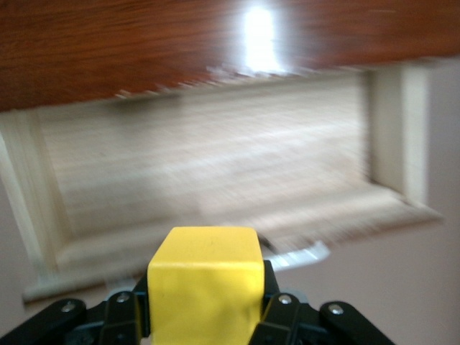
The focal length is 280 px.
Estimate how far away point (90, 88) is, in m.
0.15
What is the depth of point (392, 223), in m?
0.25
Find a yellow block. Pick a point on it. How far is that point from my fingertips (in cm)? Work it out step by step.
Where the fingertips would meet: at (213, 274), depth ≈ 16.4 cm
Yellow block: at (205, 273), depth ≈ 11.9 cm
Forward = object depth - fingertip depth = 11.9 - 16.4 = -4.5 cm
Right of the fingertips ≈ -0.1 cm
Down from the fingertips ≈ -1.7 cm
Straight-line distance = √(forward² + right² + down²) = √((-4.5)² + (-0.1)² + (-1.7)²) = 4.8 cm
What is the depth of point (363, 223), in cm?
25.1
